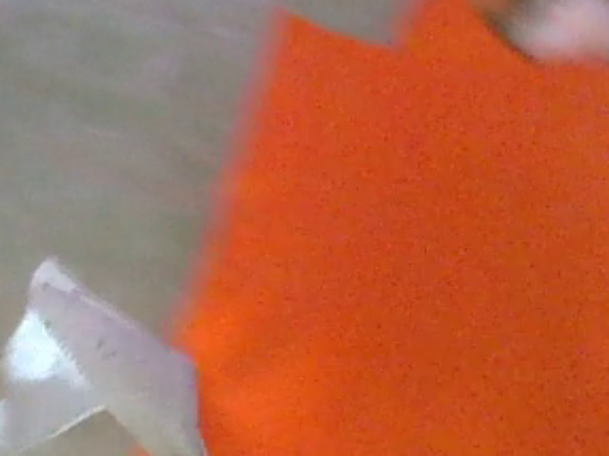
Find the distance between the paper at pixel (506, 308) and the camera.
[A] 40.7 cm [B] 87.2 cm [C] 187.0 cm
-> A
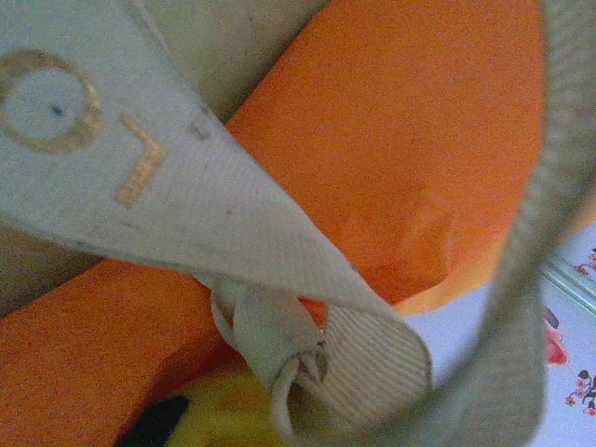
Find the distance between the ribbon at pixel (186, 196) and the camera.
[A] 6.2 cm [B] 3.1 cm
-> A
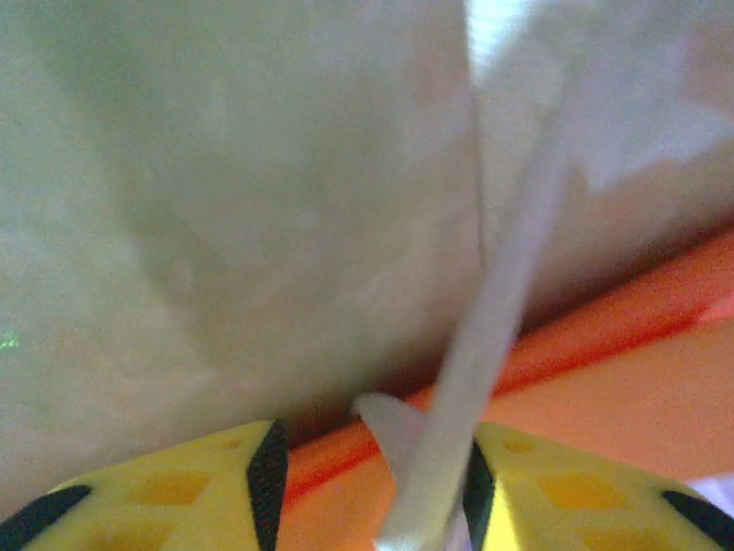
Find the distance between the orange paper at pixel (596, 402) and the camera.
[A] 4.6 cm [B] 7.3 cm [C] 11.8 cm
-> C
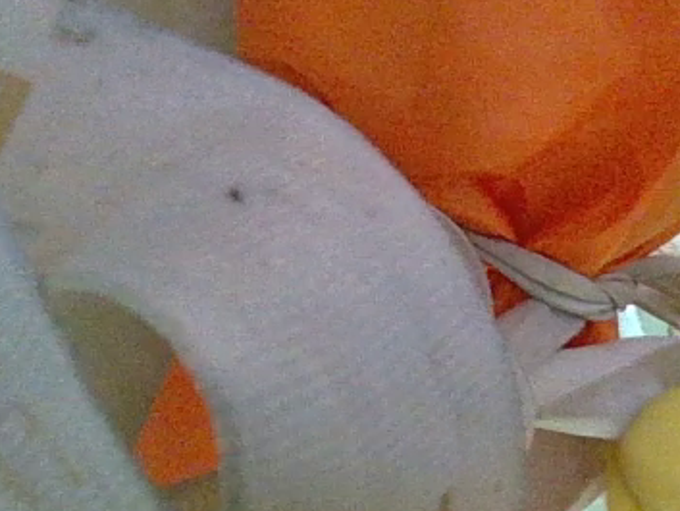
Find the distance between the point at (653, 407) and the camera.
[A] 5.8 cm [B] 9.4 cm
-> B
